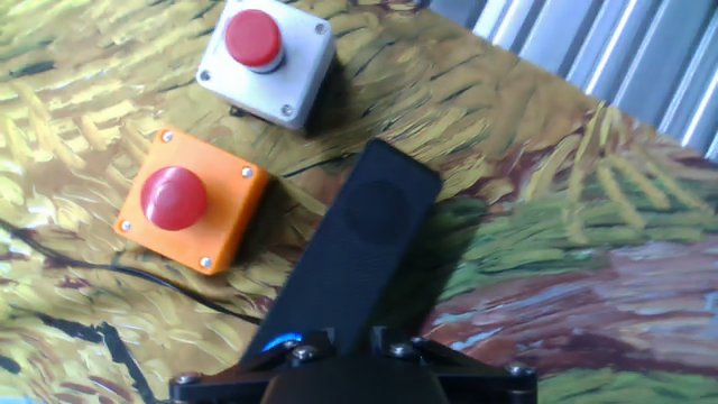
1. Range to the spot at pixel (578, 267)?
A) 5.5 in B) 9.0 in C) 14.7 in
C
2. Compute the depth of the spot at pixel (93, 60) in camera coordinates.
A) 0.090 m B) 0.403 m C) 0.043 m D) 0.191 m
B
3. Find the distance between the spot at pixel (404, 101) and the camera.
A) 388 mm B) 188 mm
A
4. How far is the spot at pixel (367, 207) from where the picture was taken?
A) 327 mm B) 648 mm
A
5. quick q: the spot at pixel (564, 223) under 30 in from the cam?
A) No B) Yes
B
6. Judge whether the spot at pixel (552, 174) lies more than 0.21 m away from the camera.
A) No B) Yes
B
